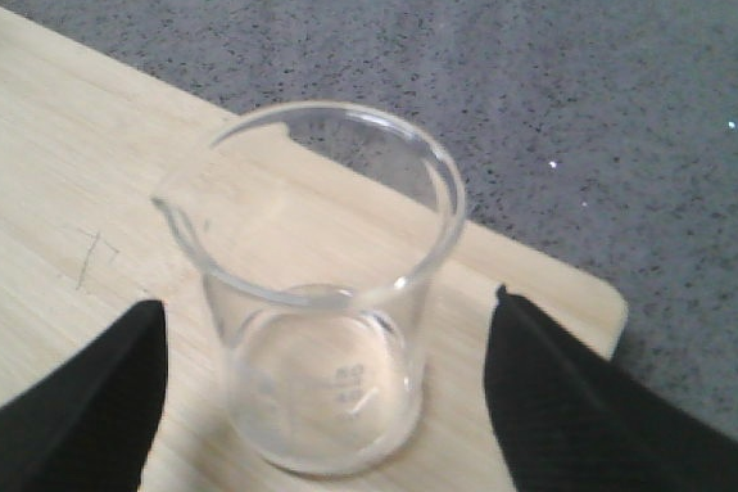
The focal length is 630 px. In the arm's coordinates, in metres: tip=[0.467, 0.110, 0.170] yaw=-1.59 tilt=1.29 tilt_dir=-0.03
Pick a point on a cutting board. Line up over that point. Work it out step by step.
Cutting board: at (51, 141)
Where the gripper would land: (340, 426)
Offset right in the image: about -0.092 m
Offset up in the image: about 0.100 m
Image right, in the arm's axes = (cos(yaw), sin(yaw)) = (cos(-1.59), sin(-1.59)) = (-0.019, -1.000)
Image up, in the arm's axes = (-sin(yaw), cos(yaw)) = (1.000, -0.019)
Move = offset right * image right + offset up * image up = -0.092 * (-0.019, -1.000) + 0.100 * (1.000, -0.019) = (0.102, 0.090) m
New position = tip + move = (0.467, 0.110) + (0.102, 0.090) = (0.569, 0.200) m
Distance to move = sqrt(0.102^2 + 0.090^2) = 0.136 m
Already lined up (within 0.02 m)? 0.136 >= 0.02, so no
